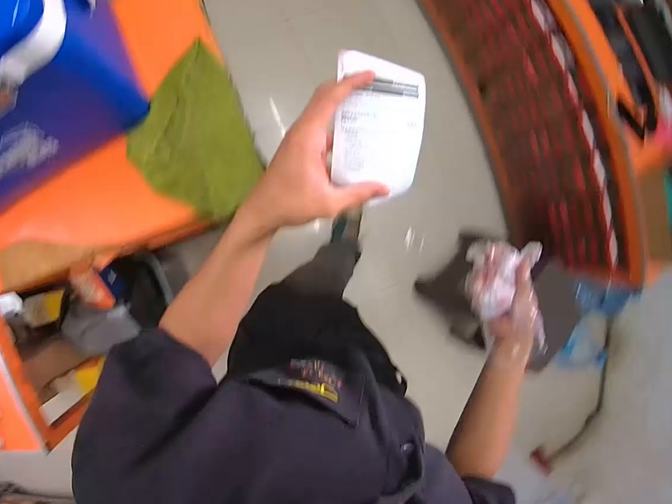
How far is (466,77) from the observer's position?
4.285 feet

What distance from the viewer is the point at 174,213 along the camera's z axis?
0.543 m

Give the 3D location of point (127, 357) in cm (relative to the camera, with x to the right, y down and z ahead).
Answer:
(-20.3, 11.0, 30.4)

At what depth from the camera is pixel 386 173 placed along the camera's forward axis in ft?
1.038

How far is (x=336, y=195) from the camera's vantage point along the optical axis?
0.300m

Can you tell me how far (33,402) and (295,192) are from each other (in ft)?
2.743

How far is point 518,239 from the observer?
1.328 meters

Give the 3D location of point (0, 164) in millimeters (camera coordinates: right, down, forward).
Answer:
(-449, -119, 317)

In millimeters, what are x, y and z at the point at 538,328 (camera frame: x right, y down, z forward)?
(272, 99, 412)

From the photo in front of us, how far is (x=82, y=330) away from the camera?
82.5cm

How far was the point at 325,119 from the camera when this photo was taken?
27.3cm

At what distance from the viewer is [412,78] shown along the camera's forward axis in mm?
281

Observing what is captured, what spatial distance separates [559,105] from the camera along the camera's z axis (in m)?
0.902
